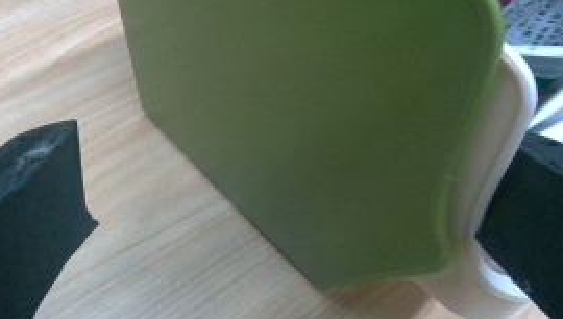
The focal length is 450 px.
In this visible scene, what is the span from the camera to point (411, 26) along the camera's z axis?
79mm

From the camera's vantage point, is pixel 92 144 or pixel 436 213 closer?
pixel 436 213

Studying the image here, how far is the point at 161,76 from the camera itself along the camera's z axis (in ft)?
0.571

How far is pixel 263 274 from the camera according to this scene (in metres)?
0.172

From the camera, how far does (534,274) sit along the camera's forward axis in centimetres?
7.8

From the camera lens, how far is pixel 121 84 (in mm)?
228

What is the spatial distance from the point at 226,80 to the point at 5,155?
73 mm

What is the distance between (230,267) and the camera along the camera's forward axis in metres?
0.173

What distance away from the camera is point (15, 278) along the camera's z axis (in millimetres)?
70

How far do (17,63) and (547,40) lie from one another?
24.5 cm

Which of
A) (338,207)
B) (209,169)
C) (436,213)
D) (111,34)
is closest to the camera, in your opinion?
(436,213)

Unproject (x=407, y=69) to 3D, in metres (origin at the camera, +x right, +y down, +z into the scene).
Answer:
(0.023, -0.016, 0.084)

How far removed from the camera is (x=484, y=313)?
10.8cm

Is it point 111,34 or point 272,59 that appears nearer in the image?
point 272,59

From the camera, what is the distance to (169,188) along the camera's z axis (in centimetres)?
19.2

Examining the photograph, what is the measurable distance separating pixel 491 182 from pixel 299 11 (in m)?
0.051

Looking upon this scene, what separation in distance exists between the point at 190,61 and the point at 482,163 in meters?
0.100

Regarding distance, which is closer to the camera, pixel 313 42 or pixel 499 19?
pixel 499 19

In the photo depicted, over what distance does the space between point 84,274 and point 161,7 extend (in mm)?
102

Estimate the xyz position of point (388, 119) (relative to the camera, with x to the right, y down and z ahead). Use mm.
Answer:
(22, -8, 95)

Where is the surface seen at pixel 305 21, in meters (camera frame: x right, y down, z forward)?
(0.005, -0.030, 0.098)

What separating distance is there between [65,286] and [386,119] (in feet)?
0.437

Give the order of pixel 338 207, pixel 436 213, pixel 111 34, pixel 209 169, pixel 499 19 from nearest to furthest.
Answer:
pixel 499 19 < pixel 436 213 < pixel 338 207 < pixel 209 169 < pixel 111 34
